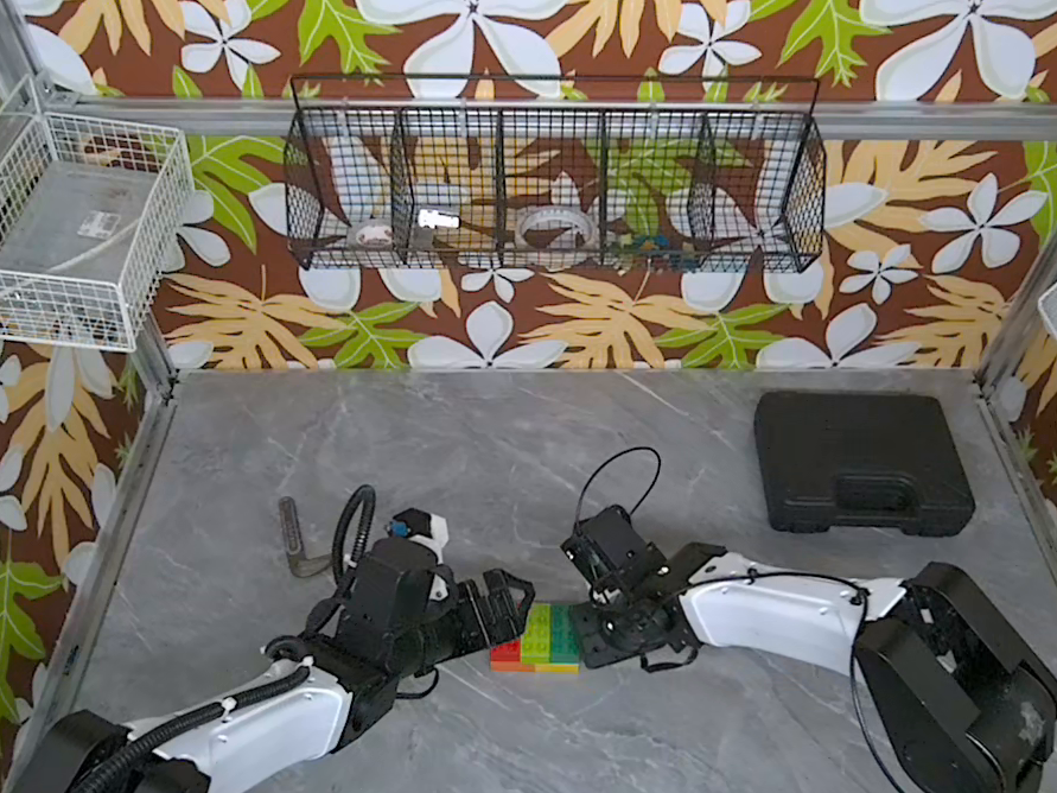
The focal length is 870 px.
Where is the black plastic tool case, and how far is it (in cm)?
(825, 470), 106.8 cm
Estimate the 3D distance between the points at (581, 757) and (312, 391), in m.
0.64
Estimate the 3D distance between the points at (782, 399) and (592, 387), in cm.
26.1
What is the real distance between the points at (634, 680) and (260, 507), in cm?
50.9
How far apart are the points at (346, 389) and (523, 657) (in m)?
0.49
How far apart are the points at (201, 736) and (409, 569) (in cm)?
22.6
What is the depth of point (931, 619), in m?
0.57
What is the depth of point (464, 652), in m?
0.81
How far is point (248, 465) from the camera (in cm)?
113.1
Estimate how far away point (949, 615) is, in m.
0.54
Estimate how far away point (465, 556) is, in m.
1.05
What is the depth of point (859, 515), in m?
1.03
